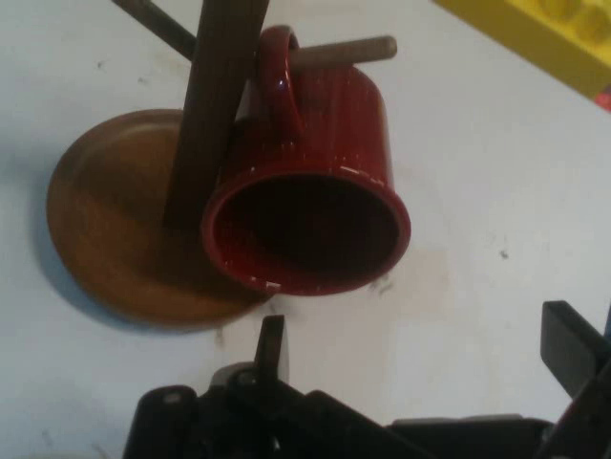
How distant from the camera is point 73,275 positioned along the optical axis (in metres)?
0.299

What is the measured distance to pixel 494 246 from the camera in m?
0.425

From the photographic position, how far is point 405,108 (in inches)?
18.70

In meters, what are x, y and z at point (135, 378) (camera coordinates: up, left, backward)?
(-0.077, 0.088, -0.299)

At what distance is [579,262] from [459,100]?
165 millimetres

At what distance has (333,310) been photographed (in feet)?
1.170

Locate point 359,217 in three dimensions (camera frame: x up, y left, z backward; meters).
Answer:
(0.006, -0.029, -0.316)

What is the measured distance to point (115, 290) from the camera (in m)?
0.305

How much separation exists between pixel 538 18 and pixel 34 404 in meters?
0.765

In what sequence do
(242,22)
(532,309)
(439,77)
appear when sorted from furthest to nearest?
(439,77)
(532,309)
(242,22)

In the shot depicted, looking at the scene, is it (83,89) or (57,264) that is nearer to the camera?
(57,264)

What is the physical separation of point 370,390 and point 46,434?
171mm

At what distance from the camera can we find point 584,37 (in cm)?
78.6

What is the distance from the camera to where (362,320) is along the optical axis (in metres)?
0.359

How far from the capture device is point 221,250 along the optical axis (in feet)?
0.899

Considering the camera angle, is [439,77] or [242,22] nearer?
[242,22]

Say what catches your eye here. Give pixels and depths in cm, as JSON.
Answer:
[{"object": "red mug", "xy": [306, 190], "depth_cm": 34.2}]

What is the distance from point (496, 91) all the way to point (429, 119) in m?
0.090
